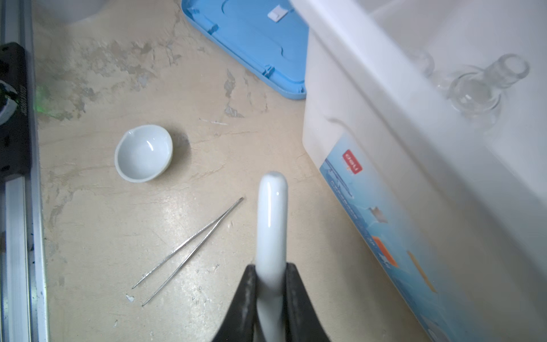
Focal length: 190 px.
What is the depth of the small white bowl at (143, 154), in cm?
21.6
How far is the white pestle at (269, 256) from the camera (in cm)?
8.2
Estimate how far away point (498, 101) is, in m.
0.192
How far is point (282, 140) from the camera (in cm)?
24.0
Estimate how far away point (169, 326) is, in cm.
19.2
